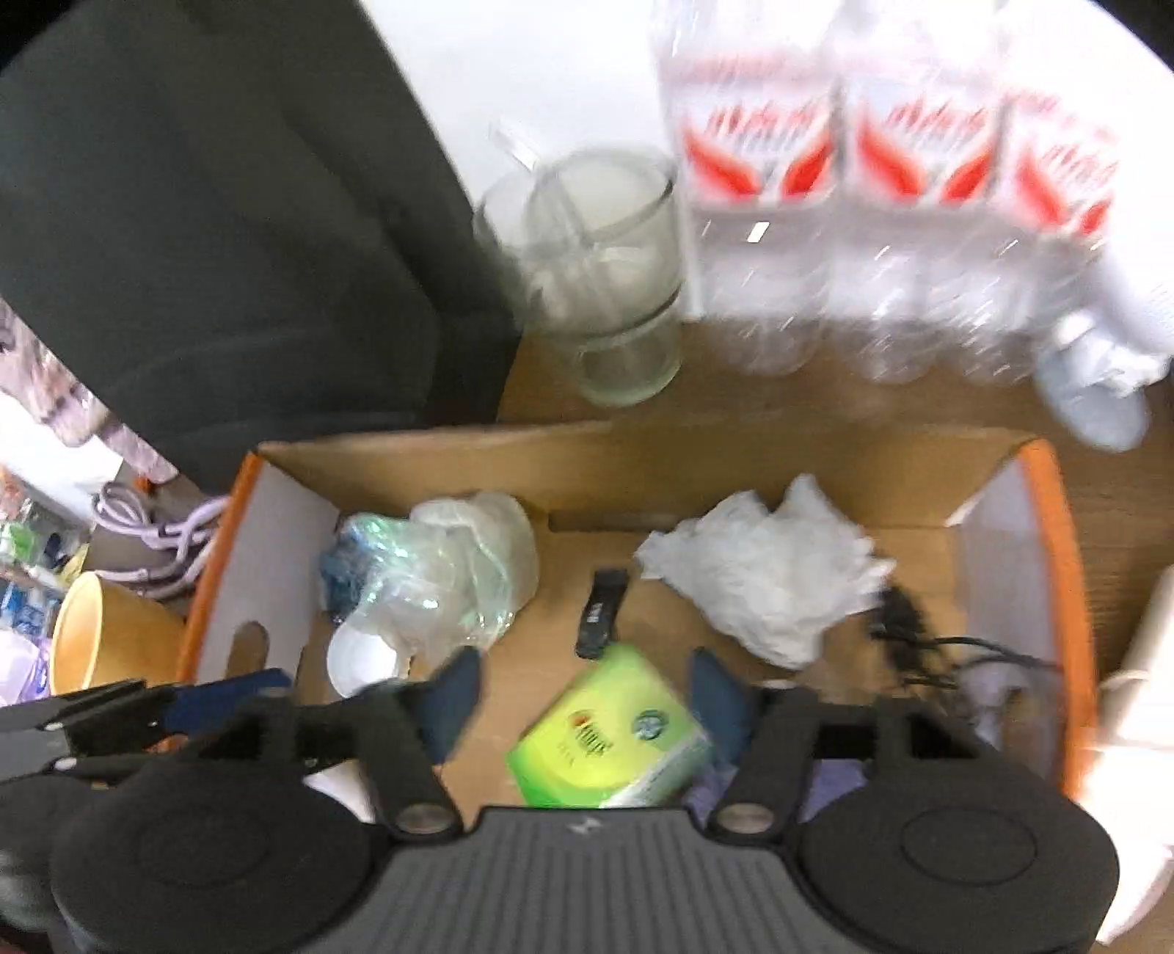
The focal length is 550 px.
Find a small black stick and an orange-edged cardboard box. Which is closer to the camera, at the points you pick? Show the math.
Small black stick: pixel (602, 613), depth ~ 22.3 cm
Orange-edged cardboard box: pixel (1056, 514), depth ~ 12.6 cm
Compare the depths: 12.6 < 22.3
Closer to the camera: orange-edged cardboard box
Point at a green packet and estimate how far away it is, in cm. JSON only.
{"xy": [609, 734], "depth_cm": 17.5}
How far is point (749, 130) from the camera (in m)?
0.141
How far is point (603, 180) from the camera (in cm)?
21.8
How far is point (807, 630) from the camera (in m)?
0.185
